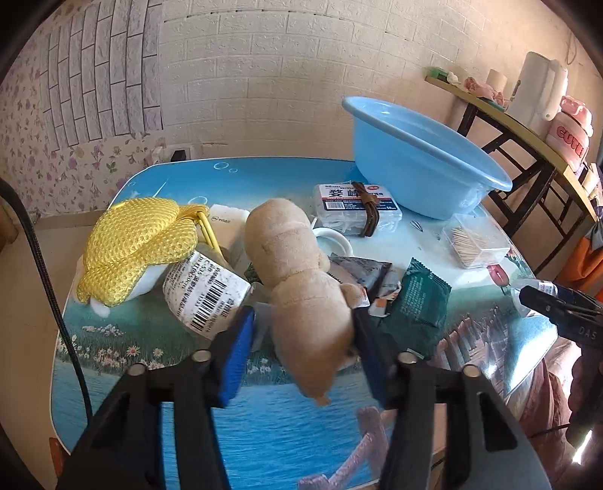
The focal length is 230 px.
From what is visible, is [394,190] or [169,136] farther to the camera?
[169,136]

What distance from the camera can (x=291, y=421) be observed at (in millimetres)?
106

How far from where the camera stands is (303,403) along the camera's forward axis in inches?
4.51

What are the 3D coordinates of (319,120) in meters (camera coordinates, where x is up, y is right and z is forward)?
(0.439, 0.056, 0.688)

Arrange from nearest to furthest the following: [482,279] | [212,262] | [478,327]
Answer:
[212,262], [478,327], [482,279]

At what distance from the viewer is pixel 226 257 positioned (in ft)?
0.51

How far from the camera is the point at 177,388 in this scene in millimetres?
56

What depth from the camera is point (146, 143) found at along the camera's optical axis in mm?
633

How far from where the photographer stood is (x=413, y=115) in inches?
12.88

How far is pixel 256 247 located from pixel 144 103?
809mm

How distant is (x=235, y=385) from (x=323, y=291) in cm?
5.7

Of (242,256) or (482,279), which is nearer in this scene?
(242,256)

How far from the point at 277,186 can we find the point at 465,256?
0.749 feet

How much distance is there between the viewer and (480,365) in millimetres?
135

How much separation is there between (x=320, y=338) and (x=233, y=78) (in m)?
0.75

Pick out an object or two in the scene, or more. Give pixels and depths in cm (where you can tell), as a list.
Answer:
- tan plush toy (298, 271): 11.6 cm
- banded swab box (358, 204): 20.2 cm
- barcoded roll (204, 294): 11.0 cm
- green packet (418, 302): 16.1 cm
- picture-printed table (264, 434): 9.9 cm
- kettle (539, 87)

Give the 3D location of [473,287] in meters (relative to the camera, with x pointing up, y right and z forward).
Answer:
(-0.038, 0.179, 0.194)

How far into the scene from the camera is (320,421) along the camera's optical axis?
0.353 feet
